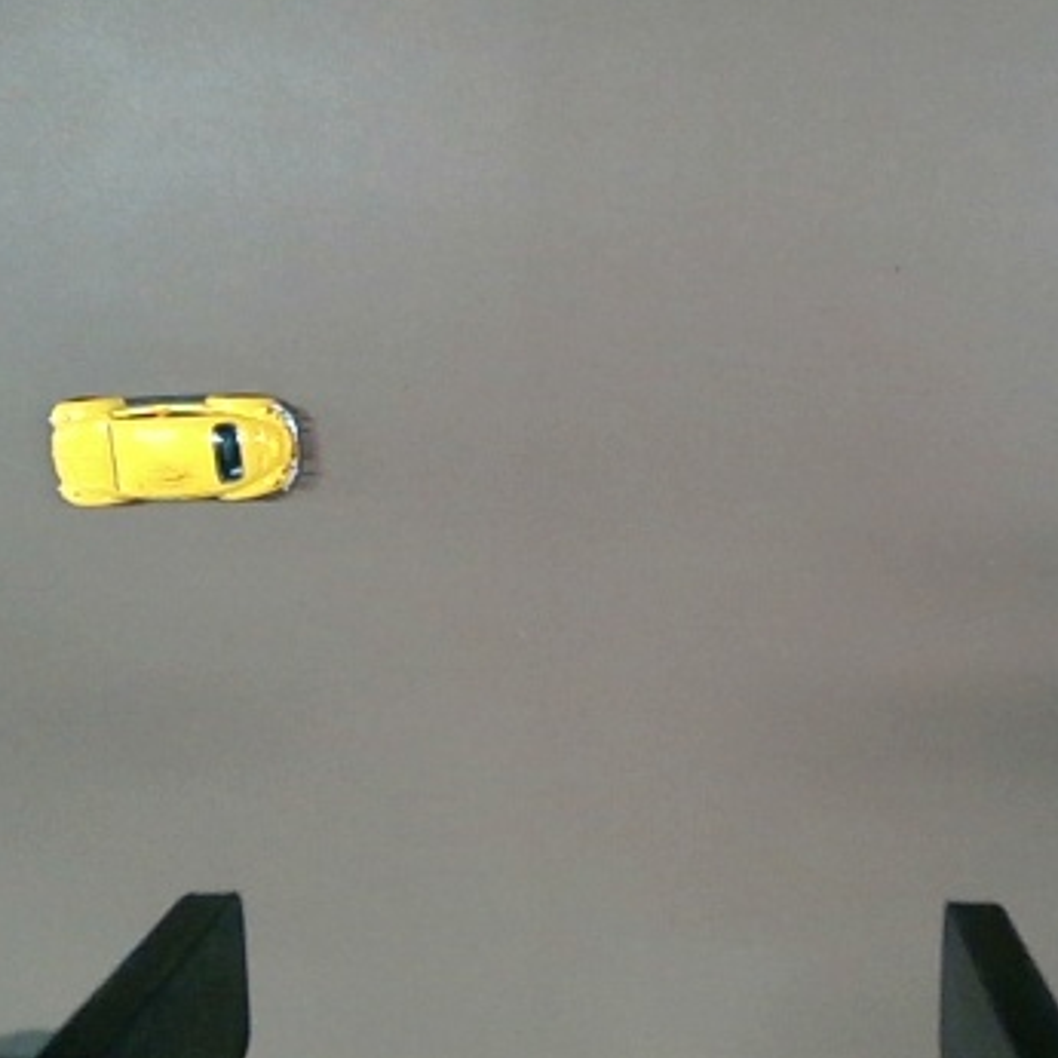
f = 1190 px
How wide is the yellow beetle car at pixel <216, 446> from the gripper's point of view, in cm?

I'd estimate 4.5 centimeters.

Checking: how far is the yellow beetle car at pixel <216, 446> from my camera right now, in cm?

The camera is 50.5 centimeters from the yellow beetle car at pixel <216, 446>.

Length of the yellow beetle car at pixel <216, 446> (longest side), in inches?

Roughly 4.1 inches.

